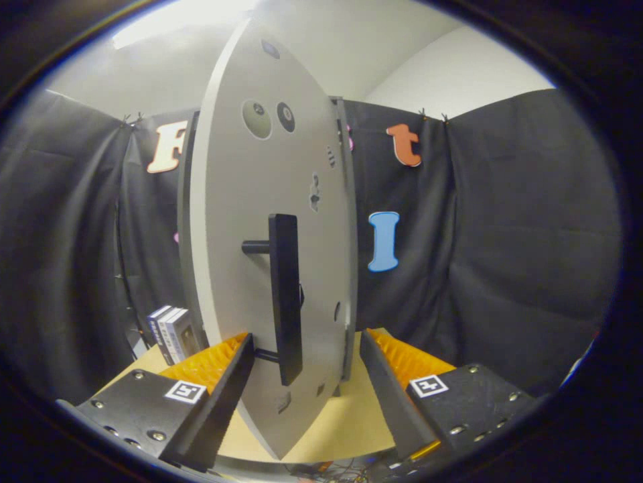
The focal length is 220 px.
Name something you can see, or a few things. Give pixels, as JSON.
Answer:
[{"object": "light grey cabinet door", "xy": [248, 221]}, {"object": "tan wooden tabletop", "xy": [335, 419]}]

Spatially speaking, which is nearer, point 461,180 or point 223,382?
point 223,382

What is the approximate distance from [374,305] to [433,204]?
663mm

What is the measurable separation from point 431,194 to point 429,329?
888mm

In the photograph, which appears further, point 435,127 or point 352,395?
point 435,127

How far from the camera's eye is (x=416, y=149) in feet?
3.231

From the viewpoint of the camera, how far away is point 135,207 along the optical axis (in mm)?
746

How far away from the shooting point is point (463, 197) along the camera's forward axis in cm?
99.0

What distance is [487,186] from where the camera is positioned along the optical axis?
0.853m

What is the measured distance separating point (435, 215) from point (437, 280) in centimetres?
40.3

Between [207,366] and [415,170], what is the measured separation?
116.7 cm

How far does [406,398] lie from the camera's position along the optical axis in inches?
2.66

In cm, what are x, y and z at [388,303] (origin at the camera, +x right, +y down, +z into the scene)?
(34.7, 36.0, 105.2)

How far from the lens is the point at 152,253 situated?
78.5cm

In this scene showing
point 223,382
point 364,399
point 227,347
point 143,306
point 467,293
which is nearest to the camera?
point 223,382

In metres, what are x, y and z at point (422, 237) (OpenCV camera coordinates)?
(0.512, -0.025, 1.026)

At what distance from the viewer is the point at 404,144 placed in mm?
969

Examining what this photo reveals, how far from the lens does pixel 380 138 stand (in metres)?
0.952
